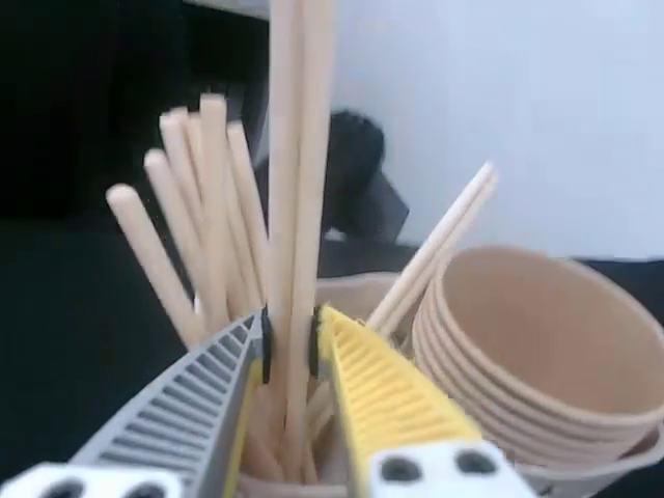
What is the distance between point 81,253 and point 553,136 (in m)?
0.74

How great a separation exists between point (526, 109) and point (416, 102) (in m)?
0.29

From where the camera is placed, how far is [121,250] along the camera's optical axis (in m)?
0.37

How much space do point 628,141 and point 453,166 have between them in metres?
0.35

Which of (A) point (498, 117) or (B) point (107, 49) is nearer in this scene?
(B) point (107, 49)

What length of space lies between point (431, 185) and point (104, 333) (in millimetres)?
869

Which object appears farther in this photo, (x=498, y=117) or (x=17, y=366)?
(x=498, y=117)

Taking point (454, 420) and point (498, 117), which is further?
point (498, 117)

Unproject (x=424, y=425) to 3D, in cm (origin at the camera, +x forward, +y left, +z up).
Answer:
(8.5, -1.9, -3.3)

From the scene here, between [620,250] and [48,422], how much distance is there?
768 mm

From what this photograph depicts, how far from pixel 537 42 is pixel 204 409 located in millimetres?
893

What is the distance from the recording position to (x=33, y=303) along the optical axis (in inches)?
12.11

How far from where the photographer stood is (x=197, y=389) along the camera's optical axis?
9.5 centimetres

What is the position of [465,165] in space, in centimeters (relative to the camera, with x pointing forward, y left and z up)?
(96.6, -29.8, 15.7)

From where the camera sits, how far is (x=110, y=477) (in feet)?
0.23

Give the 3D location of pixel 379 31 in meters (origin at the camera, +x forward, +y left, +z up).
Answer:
(1.183, -0.149, 0.526)

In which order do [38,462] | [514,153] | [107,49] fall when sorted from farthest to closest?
[514,153]
[107,49]
[38,462]

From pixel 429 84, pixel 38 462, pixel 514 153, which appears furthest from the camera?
pixel 429 84

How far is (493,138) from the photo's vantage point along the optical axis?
899mm

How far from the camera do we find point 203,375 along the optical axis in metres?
0.10

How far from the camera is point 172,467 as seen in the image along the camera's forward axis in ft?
0.25

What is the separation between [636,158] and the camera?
67.9 centimetres

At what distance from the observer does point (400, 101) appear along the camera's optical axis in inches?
44.30
